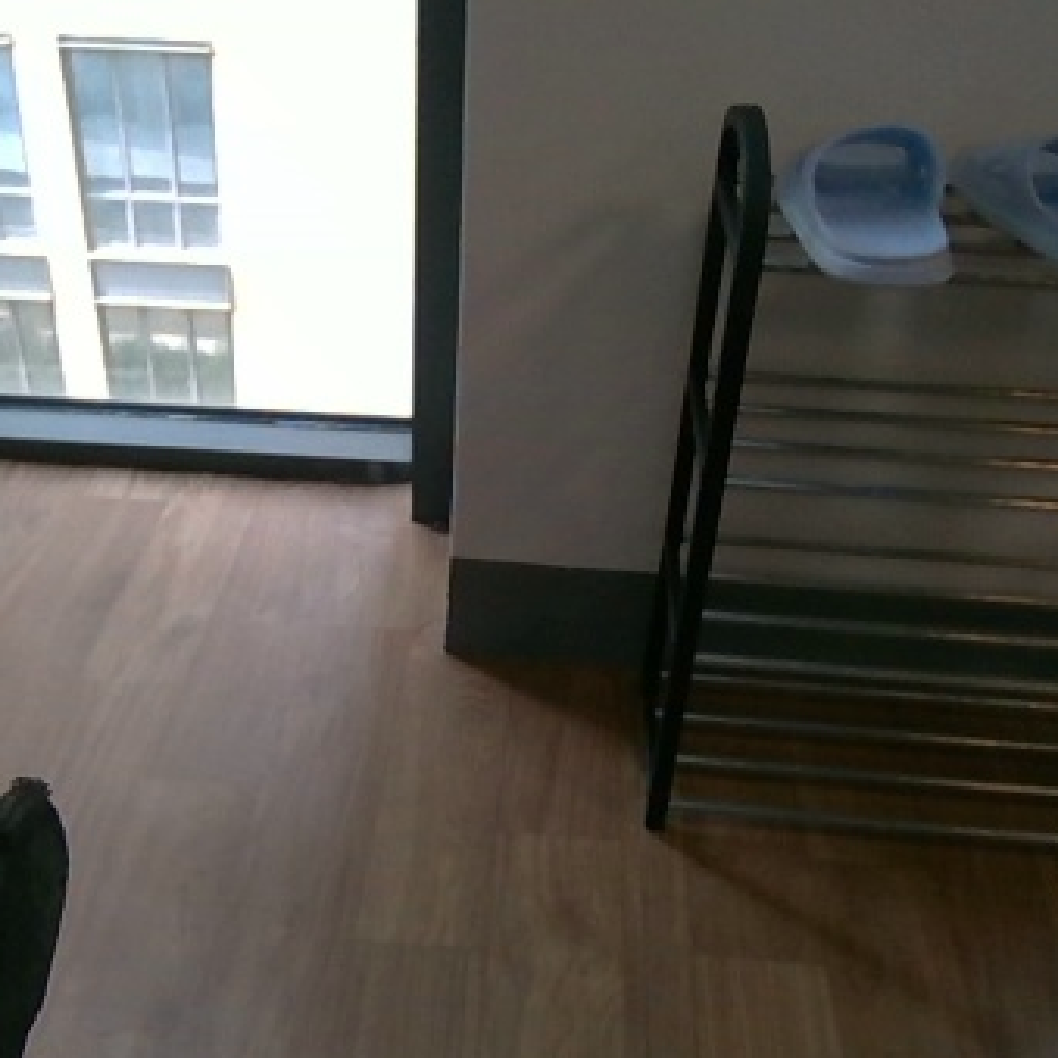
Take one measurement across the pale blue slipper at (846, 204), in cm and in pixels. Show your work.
Physical size ≈ 9.1 cm
Edges: (781, 204), (937, 204)
Size in pixels = 937 − 781 = 156 px
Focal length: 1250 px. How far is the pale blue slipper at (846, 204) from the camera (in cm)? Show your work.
Depth = focal length × physical size ÷ size in pixels = 1250 × 9.1 ÷ 156 = 72.9 cm
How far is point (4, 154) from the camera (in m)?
1.42
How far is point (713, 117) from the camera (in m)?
0.86
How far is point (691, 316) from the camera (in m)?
0.95
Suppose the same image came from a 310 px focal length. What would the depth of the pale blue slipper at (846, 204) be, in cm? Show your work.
Depth = focal length × physical size ÷ size in pixels = 310 × 9.1 ÷ 156 = 18.1 cm
